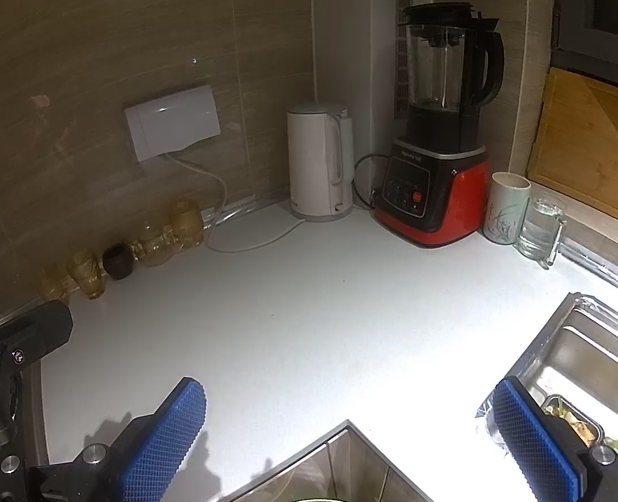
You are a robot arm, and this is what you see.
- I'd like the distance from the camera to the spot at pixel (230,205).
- 86.8 centimeters.
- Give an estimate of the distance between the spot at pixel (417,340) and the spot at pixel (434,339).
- 2.7 centimeters.
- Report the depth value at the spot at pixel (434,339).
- 49.2 centimeters.
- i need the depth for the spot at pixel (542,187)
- 71.7 centimeters.
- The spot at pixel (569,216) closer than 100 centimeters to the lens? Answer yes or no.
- Yes.
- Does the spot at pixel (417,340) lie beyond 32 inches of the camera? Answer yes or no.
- No.
